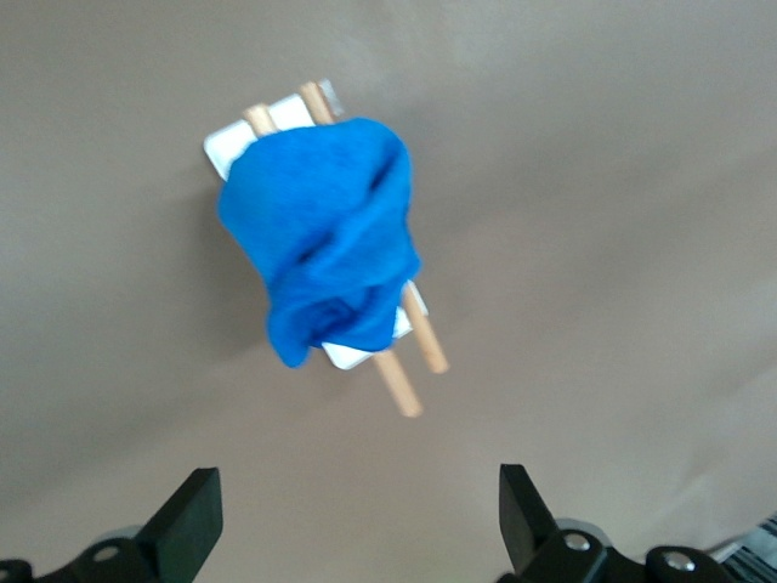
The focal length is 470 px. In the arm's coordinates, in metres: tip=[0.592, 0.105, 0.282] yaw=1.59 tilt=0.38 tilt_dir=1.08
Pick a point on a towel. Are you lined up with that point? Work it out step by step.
Towel: pixel (325, 237)
Going straight down, the gripper lands at: (299, 339)
Offset right in the image ~ 0.014 m
Offset up in the image ~ 0.068 m
Image right, in the arm's axes = (cos(yaw), sin(yaw)) = (cos(1.59), sin(1.59)) = (-0.019, 1.000)
Image up, in the arm's axes = (-sin(yaw), cos(yaw)) = (-1.000, -0.019)
Move = offset right * image right + offset up * image up = 0.014 * (-0.019, 1.000) + 0.068 * (-1.000, -0.019) = (-0.068, 0.013) m
Goal = tip + move = (0.592, 0.105) + (-0.068, 0.013) = (0.524, 0.118) m
Distance to move = sqrt((-0.068)**2 + 0.013**2) = 0.069 m
Lined up (within 0.02 m)? 0.069 >= 0.02, so no
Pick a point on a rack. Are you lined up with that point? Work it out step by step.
Rack: pixel (396, 383)
Going straight down, the gripper lands at: (299, 339)
Offset right in the image ~ 0.069 m
Offset up in the image ~ -0.048 m
Image right, in the arm's axes = (cos(yaw), sin(yaw)) = (cos(1.59), sin(1.59)) = (-0.019, 1.000)
Image up, in the arm's axes = (-sin(yaw), cos(yaw)) = (-1.000, -0.019)
Move = offset right * image right + offset up * image up = 0.069 * (-0.019, 1.000) + (-0.048) * (-1.000, -0.019) = (0.047, 0.070) m
Goal = tip + move = (0.592, 0.105) + (0.047, 0.070) = (0.639, 0.175) m
Distance to move = sqrt(0.047**2 + 0.070**2) = 0.084 m
Lined up (within 0.02 m)? 0.084 >= 0.02, so no
